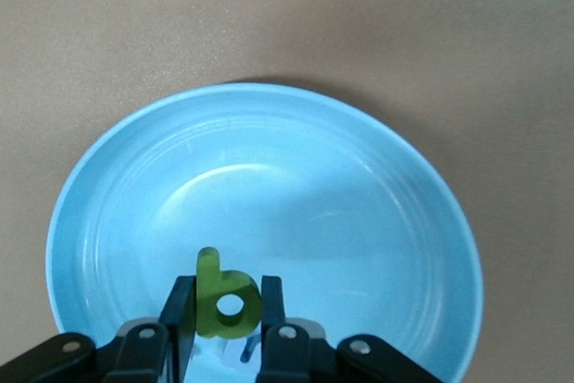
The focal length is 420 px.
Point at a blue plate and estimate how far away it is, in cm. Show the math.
Location: (277, 176)
Endpoints: (58, 199), (475, 249)
Apparent size = sqrt((475 - 58)^2 + (249 - 199)^2) = 420 px
Actual size: about 18.1 cm
Distance = focal length * actual size / apparent size = 420 * 18.1 / 420 = 18.1 cm
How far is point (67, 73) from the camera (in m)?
0.20
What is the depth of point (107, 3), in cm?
19.4
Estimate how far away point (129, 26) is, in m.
0.20
